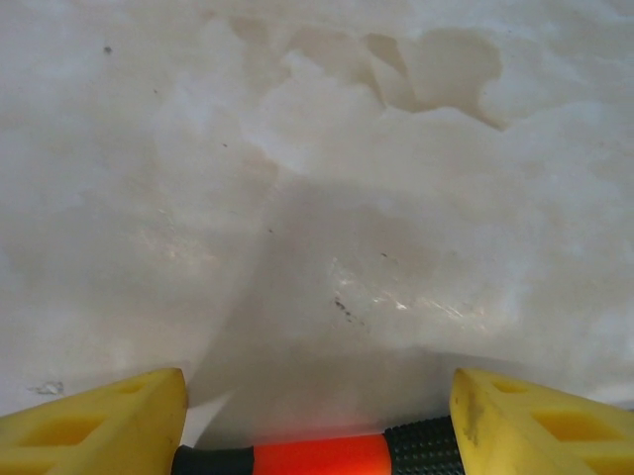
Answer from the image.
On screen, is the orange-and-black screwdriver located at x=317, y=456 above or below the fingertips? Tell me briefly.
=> The orange-and-black screwdriver located at x=317, y=456 appears below the fingertips in the frame.
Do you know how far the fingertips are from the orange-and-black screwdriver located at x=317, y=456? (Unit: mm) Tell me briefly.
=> Measured from the fingertips, the orange-and-black screwdriver located at x=317, y=456 is 15 mm away.
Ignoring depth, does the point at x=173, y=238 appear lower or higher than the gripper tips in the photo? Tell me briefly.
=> The point at x=173, y=238 is higher in the photo.
